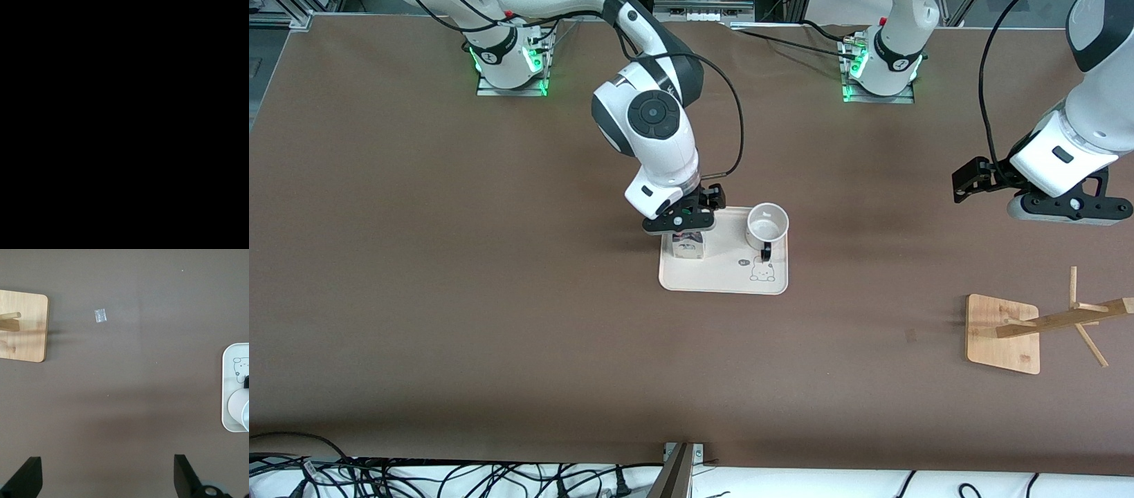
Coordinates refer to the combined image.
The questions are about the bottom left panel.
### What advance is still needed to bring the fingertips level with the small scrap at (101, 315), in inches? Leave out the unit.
15.1

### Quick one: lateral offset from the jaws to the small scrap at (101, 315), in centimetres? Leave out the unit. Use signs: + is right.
-4.4

